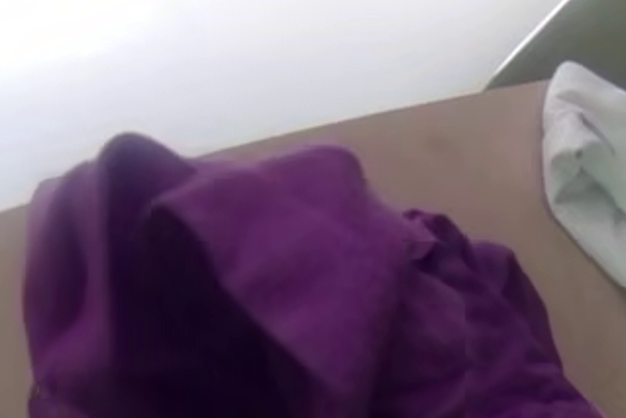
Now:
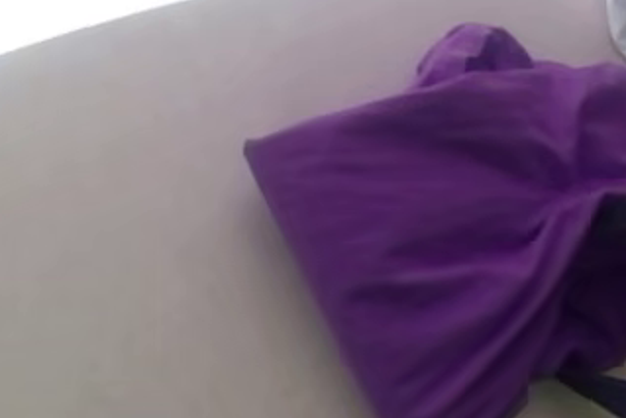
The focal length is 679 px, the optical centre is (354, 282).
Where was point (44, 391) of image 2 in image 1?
out of view
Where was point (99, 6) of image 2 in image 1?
[26, 131]
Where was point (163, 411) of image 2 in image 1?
out of view
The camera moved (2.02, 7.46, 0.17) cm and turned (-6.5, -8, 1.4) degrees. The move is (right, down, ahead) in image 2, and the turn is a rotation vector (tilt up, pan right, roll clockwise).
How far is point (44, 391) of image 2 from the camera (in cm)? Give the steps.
In image 1: out of view, so can't triangulate
Estimated depth: about 27.9 cm
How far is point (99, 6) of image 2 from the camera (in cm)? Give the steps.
In image 1: (26, 131)
Lens distortion: too large to triangulate
Estimated depth: about 65.1 cm
